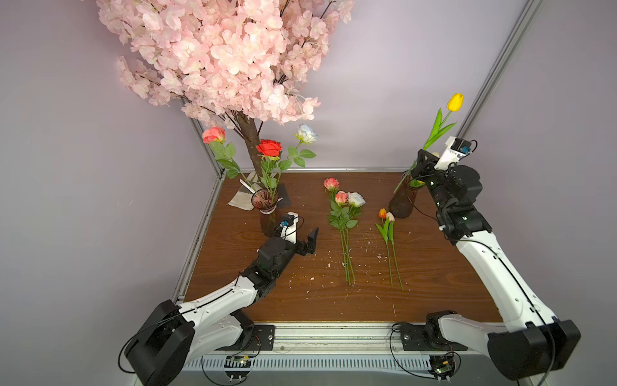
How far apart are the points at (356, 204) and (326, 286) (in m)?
0.383
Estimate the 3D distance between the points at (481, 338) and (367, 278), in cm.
41.7
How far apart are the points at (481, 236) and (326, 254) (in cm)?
56.3
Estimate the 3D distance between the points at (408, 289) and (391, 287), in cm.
6.2
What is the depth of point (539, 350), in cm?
37.0
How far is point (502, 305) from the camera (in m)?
0.426
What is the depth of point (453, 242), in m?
0.525
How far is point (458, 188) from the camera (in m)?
0.509
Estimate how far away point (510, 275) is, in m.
0.435
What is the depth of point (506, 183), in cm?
67.4
